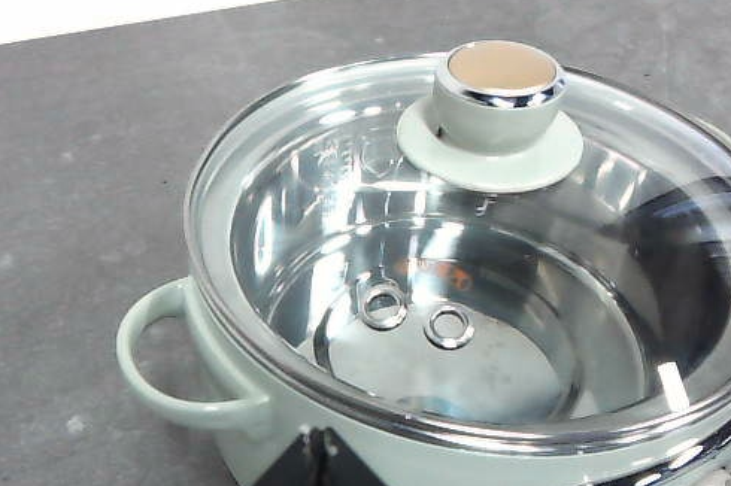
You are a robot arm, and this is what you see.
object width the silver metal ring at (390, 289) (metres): 0.025
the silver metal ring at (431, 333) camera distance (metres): 0.358
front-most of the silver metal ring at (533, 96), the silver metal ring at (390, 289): silver metal ring at (533, 96)
